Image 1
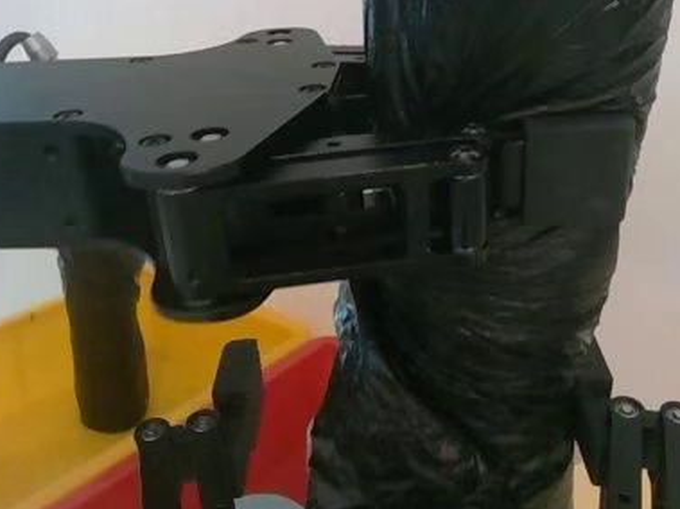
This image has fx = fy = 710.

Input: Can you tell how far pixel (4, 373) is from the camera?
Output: About 501 mm
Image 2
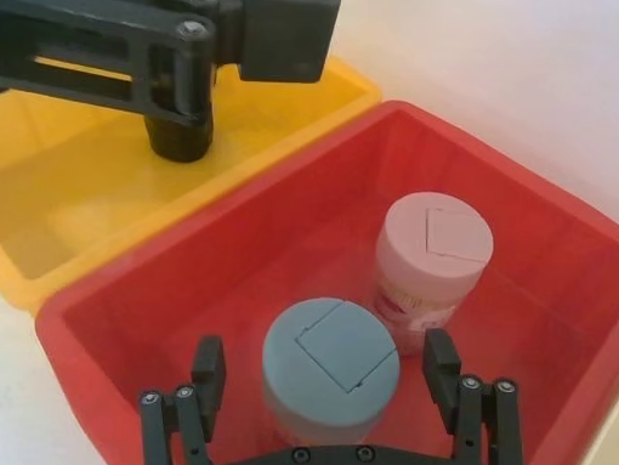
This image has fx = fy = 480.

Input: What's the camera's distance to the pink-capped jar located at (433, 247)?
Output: About 206 mm
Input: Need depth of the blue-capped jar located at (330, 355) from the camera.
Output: About 166 mm
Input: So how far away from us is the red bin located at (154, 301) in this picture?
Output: About 226 mm
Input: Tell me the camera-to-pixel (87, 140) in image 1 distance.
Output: About 121 mm
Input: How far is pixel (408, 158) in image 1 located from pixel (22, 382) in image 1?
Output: About 479 mm
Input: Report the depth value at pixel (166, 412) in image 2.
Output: About 143 mm
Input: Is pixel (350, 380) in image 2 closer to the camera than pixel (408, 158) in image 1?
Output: Nope
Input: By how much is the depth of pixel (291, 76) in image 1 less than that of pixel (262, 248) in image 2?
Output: 140 mm
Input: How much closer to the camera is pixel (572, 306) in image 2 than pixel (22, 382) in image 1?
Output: 242 mm
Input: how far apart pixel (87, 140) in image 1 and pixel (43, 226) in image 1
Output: About 21 mm
